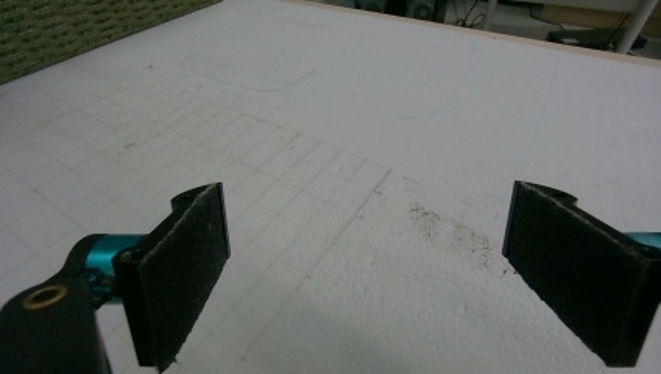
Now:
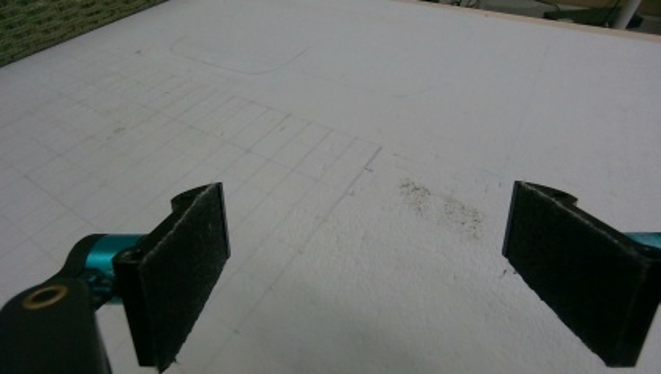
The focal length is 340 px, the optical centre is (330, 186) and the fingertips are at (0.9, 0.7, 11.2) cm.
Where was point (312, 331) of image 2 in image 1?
[320, 360]
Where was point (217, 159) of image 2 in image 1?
[226, 178]
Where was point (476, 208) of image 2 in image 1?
[486, 235]
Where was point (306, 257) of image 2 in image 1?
[315, 282]
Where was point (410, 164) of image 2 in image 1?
[420, 188]
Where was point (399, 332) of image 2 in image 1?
[409, 364]
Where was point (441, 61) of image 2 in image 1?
[450, 83]
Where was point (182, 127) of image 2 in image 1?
[192, 144]
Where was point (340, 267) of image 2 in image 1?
[349, 293]
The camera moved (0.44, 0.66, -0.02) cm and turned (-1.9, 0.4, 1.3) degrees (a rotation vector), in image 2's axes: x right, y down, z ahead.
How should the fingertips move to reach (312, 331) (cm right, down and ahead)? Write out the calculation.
Same point in image 1: (320, 360)
Lens distortion: small
Corrected for the turn = (320, 360) rotated by (1.9, -0.4, -1.3) degrees = (322, 346)
Parallax in y = 346 - 331 = 15 px
Pixels from centre = 346 - 186 = 160 px
Depth = (focal length * move down - pixels from centre * move ahead) / parallax = (340 * 0.66 - 160 * (-0.02)) / 15 = (224.4 - (-3.2)) / 15 = 227.6 / 15 = 15.2 cm
Right of the camera = (x - centre x) * depth / focal length = (312 - 330) * 15.2 / 340 = -0.8 cm
Down from the camera = (y - centre y) * depth / focal length = (331 - 186) * 15.2 / 340 = 6.5 cm
Offset = (right, down, depth) - fingertips = (-0.8, 6.5, 15.2) - (0.9, 0.7, 11.2) = (-1.7, 5.8, 4.0) cm
Between the fingers? no
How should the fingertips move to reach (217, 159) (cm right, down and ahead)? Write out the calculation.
Same point in image 1: (226, 178)
Lens distortion: small
Corrected for the turn = (226, 178) rotated by (1.9, -0.4, -1.3) degrees = (223, 169)
Parallax in y = 169 - 159 = 10 px
Pixels from centre = 169 - 186 = -17 px
Depth = (focal length * move down - pixels from centre * move ahead) / parallax = (340 * 0.66 - (-17) * (-0.02)) / 10 = (224.4 - 0.34) / 10 = 224.06 / 10 = 22.4 cm
Right of the camera = (x - centre x) * depth / focal length = (217 - 330) * 22.4 / 340 = -7.4 cm
Down from the camera = (y - centre y) * depth / focal length = (159 - 186) * 22.4 / 340 = -1.8 cm
Offset = (right, down, depth) - fingertips = (-7.4, -1.8, 22.4) - (0.9, 0.7, 11.2) = (-8.3, -2.5, 11.2) cm
Between the fingers? no
